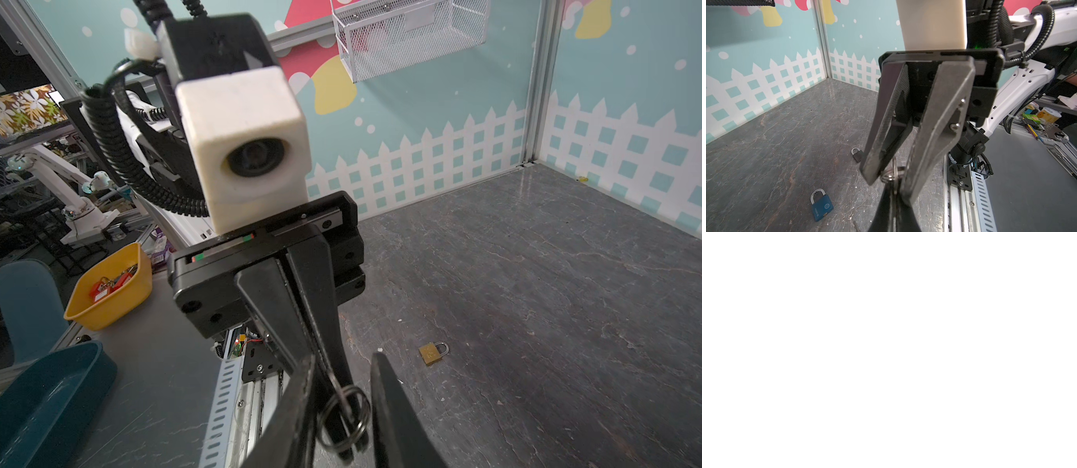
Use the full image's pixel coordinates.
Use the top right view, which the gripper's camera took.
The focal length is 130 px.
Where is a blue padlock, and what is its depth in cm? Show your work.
Position in the image: (822, 204)
Endpoints: (813, 191), (825, 215)
Size in the image = √((825 - 813)² + (215 - 191)²) = 27 px
True size ≈ 6.7 cm
Depth = focal length · true size / size in the image = 130 · 6.7 / 27 = 32.3 cm
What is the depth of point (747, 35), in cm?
44.5
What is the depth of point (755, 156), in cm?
38.0
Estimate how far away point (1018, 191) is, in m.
0.40
